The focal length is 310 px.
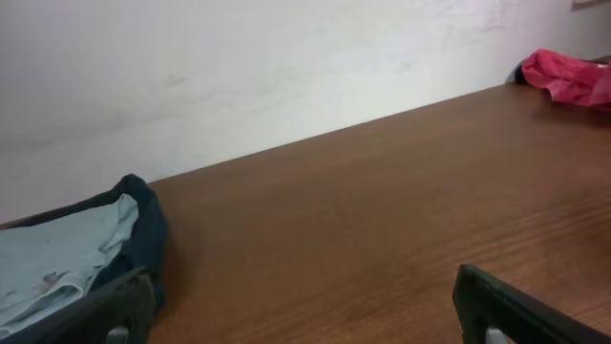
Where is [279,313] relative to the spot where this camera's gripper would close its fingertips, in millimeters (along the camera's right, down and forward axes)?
(-25, 98, 194)

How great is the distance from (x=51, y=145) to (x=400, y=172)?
58.3 cm

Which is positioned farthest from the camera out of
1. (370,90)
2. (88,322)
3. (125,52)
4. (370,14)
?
(370,90)

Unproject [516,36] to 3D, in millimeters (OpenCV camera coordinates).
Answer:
(463, -300, 676)

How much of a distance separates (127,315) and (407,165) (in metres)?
0.45

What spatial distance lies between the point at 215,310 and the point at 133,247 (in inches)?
4.01

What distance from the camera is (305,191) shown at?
1.531ft

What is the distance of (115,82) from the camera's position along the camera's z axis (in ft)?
1.68

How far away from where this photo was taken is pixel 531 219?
336mm

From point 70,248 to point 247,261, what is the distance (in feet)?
0.66

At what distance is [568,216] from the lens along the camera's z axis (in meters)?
0.33

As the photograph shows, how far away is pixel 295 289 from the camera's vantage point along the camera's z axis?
0.31m

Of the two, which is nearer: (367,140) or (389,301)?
(389,301)

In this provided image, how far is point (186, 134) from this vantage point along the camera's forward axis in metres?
0.58

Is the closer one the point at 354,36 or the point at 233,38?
the point at 233,38

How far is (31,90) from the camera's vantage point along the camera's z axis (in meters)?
0.48

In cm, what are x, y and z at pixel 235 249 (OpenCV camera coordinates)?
(-8.7, 9.4, 37.9)

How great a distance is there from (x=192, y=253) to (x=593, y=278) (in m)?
0.41

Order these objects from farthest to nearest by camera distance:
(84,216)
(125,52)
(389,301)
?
1. (125,52)
2. (84,216)
3. (389,301)

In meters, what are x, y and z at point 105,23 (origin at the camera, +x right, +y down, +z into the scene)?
(-0.311, -0.231, 0.473)

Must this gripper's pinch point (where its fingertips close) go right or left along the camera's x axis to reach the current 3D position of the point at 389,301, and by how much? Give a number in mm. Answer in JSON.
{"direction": "right", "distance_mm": 76}

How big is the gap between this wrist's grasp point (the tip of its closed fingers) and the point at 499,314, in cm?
5.2

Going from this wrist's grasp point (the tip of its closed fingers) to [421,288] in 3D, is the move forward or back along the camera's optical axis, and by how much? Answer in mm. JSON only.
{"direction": "forward", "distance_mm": 191}

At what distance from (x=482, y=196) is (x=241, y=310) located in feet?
1.03

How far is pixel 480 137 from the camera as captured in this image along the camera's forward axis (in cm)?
51.7

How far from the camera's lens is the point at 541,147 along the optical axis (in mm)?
458

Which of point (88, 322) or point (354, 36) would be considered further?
point (354, 36)
